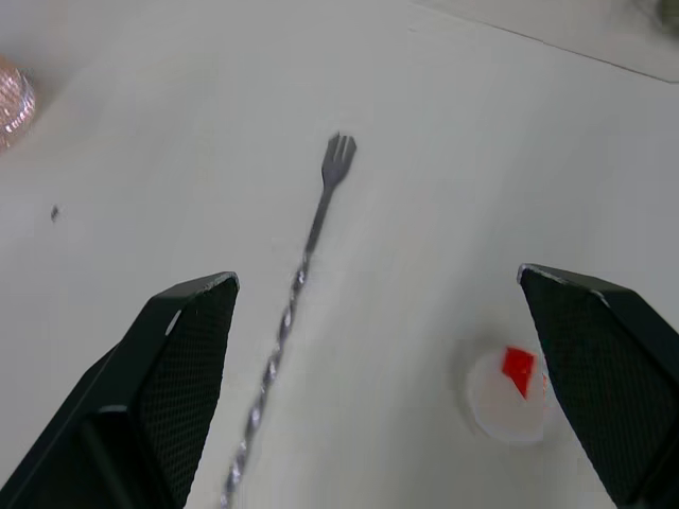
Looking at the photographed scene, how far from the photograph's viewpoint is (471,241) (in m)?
0.205

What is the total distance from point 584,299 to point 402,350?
0.384ft

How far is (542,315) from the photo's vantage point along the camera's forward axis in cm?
9.4

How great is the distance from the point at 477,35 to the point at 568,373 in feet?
0.790

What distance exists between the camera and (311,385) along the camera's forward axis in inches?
7.20

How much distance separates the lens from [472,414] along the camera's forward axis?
17.4 cm

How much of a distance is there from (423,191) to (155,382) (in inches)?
7.08

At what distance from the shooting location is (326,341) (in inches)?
7.48

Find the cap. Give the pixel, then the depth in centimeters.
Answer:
[511,393], 16.7 centimeters

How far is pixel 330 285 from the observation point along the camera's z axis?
0.657ft

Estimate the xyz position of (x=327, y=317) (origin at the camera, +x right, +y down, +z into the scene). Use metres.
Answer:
(-0.006, 0.031, 0.194)

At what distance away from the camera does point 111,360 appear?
6.2 cm

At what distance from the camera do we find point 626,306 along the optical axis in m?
0.070

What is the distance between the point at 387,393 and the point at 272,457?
0.181 feet

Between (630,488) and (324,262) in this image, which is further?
(324,262)

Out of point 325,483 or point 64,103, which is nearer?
point 325,483

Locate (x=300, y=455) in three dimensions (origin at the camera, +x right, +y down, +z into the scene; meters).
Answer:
(-0.016, 0.085, 0.172)

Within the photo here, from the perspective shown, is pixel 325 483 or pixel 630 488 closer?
pixel 630 488
